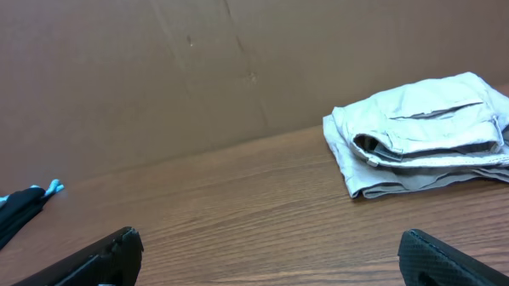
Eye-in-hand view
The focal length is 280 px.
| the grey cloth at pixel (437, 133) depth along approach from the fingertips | 0.283 m |
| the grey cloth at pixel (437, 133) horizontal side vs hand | Right |
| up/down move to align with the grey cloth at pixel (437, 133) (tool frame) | Down: 0.077 m |
